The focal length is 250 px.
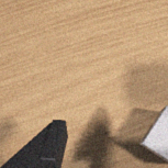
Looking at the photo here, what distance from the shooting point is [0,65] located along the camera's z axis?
21.9cm

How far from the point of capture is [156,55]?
20.0cm

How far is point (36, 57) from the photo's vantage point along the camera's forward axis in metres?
0.215

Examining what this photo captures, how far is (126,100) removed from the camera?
19.4 centimetres

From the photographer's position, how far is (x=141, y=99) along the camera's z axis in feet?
0.633

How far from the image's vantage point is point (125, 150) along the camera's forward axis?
18.5cm
